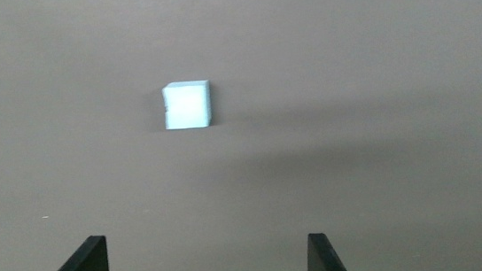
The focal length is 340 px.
Input: Along the gripper's forward direction, how far do the fingertips have left to the sky-blue cube at (187, 98) in centimeters? A rough figure will do. Digits only.
Output: 34
Input: What vertical correction in the tool frame aligns the tool tip with the sky-blue cube at (187, 98) in centimeters? A rough figure will do. Digits only. Count up as positive.
Output: 7
Input: Align with the sky-blue cube at (187, 98): left or right?
Output: left
